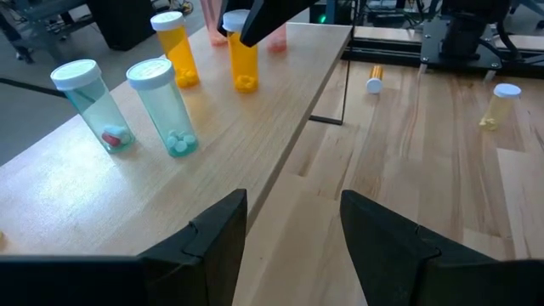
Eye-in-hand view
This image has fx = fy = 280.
**Question:** Quick one: the shelf located at x=111, y=182 or the spot at x=467, y=47, which is farther out from the camera?
**Answer:** the spot at x=467, y=47

**Question:** Quick one: the spot at x=241, y=60 or the spot at x=153, y=88, which is farther out from the camera?
**Answer:** the spot at x=241, y=60

**Question:** Quick one: the spot at x=263, y=288 or the spot at x=76, y=14, which is farther out from the camera?
**Answer:** the spot at x=76, y=14

**Question:** Quick one: the spot at x=199, y=109 or the spot at x=49, y=122, which is farther out from the camera?
**Answer:** the spot at x=49, y=122

**Question:** For the log: distance between the shelf located at x=111, y=182 and the spot at x=76, y=14?
**Answer:** 4045 mm

**Question:** Judging from the image, how far is the spot at x=241, y=60 from the spot at x=263, y=288?
**Answer:** 211 mm

